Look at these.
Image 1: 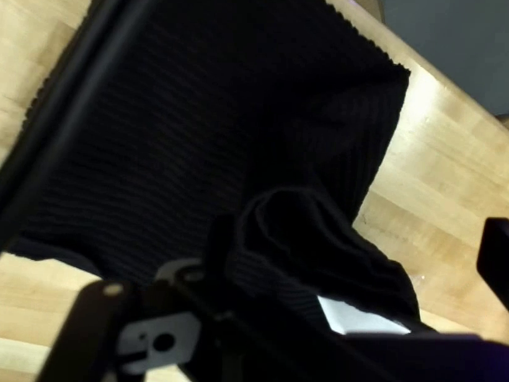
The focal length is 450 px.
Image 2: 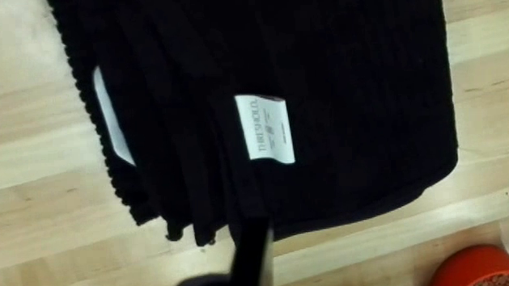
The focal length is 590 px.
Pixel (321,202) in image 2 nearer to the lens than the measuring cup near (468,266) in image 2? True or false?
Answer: True.
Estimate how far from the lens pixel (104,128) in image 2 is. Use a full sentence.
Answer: Seen from the camera, pixel (104,128) in image 2 lies at a depth of 31.5 cm.
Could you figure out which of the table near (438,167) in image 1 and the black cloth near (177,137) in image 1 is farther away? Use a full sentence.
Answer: Between the table near (438,167) in image 1 and the black cloth near (177,137) in image 1, the object deeper in the scene is the table.
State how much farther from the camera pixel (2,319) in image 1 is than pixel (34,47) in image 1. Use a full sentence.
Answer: Compared with pixel (34,47) in image 1, pixel (2,319) in image 1 is farther from the lens by 6.8 cm.
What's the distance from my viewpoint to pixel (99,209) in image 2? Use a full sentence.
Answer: The depth at pixel (99,209) in image 2 is 36.9 cm.
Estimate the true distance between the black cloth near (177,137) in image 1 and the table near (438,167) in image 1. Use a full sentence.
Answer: The 3D distance between the black cloth near (177,137) in image 1 and the table near (438,167) in image 1 comes to 21.7 cm.
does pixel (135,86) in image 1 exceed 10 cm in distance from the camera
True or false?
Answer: True.
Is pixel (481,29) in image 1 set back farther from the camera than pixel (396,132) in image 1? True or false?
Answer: True.
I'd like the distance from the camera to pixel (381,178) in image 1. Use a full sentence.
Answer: The distance from the camera to pixel (381,178) in image 1 is 35.1 cm.
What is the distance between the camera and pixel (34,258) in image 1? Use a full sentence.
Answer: From the lens, pixel (34,258) in image 1 is about 25.9 cm away.
